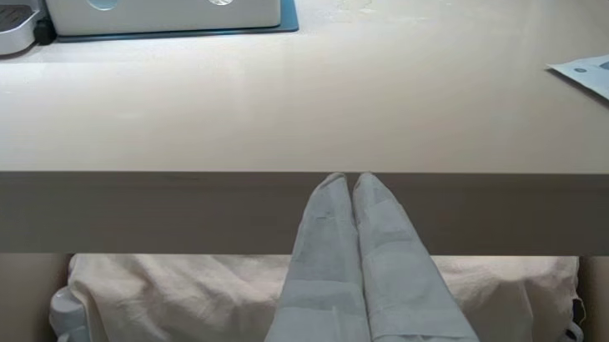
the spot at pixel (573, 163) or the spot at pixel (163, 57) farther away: the spot at pixel (163, 57)
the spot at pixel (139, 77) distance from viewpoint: 59.3 centimeters
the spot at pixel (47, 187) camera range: 46.0 centimeters
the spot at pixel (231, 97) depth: 55.1 centimeters
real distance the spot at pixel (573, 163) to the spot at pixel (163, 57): 44.0 centimeters
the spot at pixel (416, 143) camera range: 48.0 centimeters
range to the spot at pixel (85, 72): 60.2 centimeters
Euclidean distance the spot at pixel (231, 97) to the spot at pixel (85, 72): 17.6 centimeters
